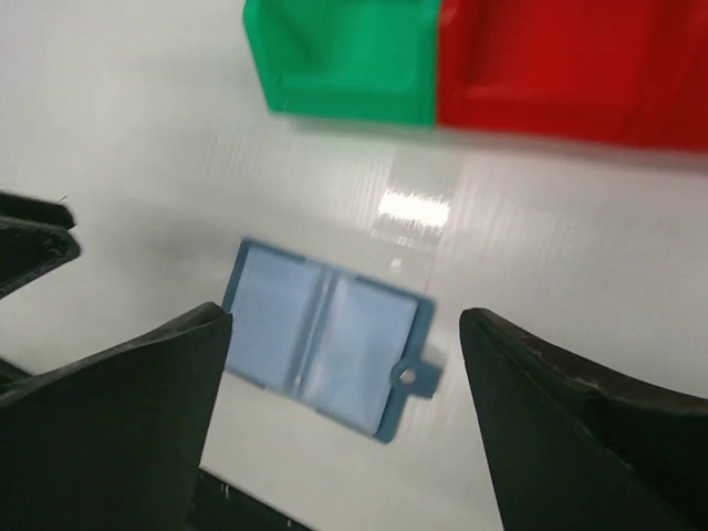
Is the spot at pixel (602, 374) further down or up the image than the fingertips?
Down.
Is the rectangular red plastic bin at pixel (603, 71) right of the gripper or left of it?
Right.
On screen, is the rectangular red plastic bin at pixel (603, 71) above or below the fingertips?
Above.
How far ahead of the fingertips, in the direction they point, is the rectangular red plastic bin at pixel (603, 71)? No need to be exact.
7in.
